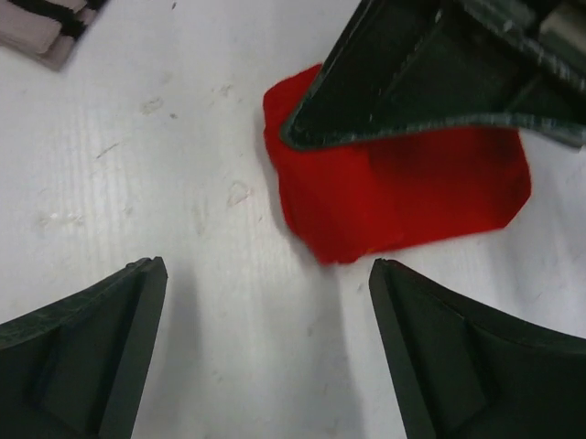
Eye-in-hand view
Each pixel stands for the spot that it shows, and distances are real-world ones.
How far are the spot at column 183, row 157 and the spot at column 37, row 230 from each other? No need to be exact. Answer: About 7 centimeters.
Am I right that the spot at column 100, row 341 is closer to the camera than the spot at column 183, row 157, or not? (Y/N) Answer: Y.
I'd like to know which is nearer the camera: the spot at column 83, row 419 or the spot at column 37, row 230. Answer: The spot at column 83, row 419.
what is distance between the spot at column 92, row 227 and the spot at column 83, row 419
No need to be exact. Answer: About 11 centimeters.
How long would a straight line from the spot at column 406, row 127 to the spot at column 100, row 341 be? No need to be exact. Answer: About 13 centimeters.
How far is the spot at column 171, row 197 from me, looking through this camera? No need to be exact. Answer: About 18 centimeters.
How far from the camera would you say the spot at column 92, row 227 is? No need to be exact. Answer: About 17 centimeters.
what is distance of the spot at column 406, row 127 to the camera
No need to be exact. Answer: About 15 centimeters.
